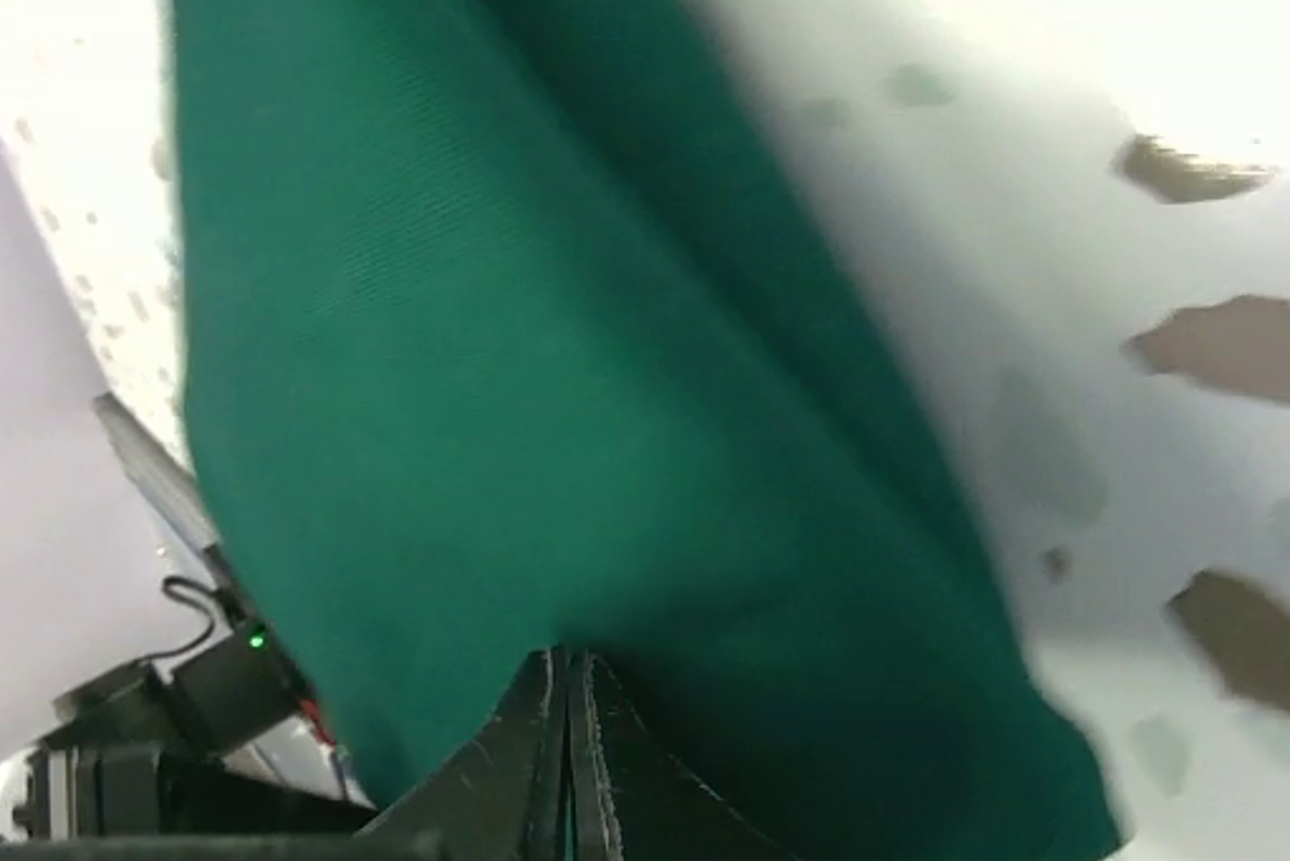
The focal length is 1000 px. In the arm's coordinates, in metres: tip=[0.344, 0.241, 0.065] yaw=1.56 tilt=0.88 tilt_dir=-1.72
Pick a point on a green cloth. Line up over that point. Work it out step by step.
Green cloth: pixel (544, 380)
Spot straight below the gripper: (807, 519)
Offset right in the image ≈ -0.017 m
Offset up in the image ≈ 0.039 m
Image right, in the arm's axes = (cos(yaw), sin(yaw)) = (cos(1.56), sin(1.56)) = (0.011, 1.000)
Image up, in the arm's axes = (-sin(yaw), cos(yaw)) = (-1.000, 0.011)
Move = offset right × image right + offset up × image up = -0.017 × (0.011, 1.000) + 0.039 × (-1.000, 0.011) = (-0.039, -0.017) m
Goal = tip + move = (0.344, 0.241) + (-0.039, -0.017) = (0.305, 0.224) m
Distance to move = √((-0.039)² + (-0.017)²) = 0.043 m
Lined up before moving (within 0.02 m)? 0.043 ≥ 0.02, so no
